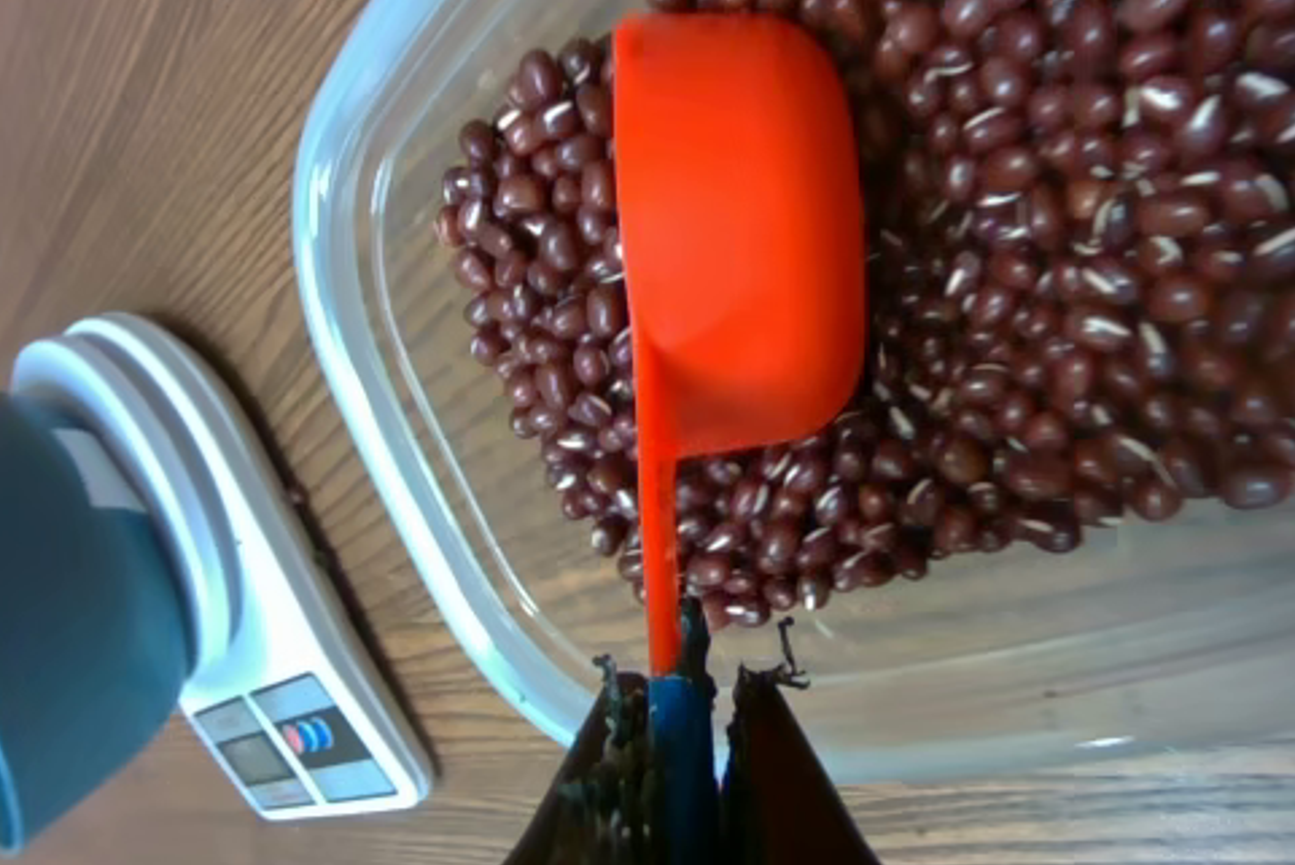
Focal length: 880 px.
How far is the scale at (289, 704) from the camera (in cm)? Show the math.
True span: about 21.4 cm
Edge pixels: (83, 320), (347, 812)
Span in the image = sqrt((347 - 83)^2 + (812 - 320)^2) = 558 px
Distance from the camera = focal length * true span / span in the image = 880 * 21.4 / 558 = 33.7 cm
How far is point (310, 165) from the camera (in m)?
0.13
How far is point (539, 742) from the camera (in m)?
0.28
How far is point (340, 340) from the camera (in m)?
0.14
